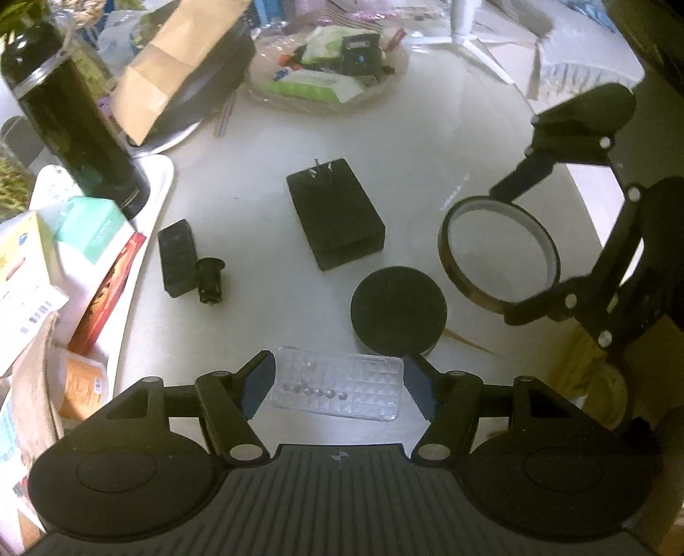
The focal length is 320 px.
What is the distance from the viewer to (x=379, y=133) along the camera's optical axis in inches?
12.20

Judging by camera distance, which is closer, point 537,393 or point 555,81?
point 537,393

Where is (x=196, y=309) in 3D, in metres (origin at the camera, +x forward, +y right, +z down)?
(0.238, -0.115, 0.020)

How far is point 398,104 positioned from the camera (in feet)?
1.091

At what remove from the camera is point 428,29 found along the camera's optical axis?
16.61 inches

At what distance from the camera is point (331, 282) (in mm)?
240

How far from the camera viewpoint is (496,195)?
19.8cm

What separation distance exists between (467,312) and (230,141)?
12.09 inches

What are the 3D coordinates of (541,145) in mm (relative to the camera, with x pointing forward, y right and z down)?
(158, 129, -89)

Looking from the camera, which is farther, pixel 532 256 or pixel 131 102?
pixel 131 102

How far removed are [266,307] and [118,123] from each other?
0.287m

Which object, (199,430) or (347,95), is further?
(347,95)

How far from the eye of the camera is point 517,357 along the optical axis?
202mm

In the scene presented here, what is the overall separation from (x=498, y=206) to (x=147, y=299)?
0.294 meters

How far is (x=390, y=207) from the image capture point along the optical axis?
0.870 ft

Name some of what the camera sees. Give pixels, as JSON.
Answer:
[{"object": "clear plastic case", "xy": [338, 391]}, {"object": "ring", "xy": [449, 257]}]

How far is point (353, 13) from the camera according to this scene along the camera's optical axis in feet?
1.390

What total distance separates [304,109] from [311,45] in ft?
0.450
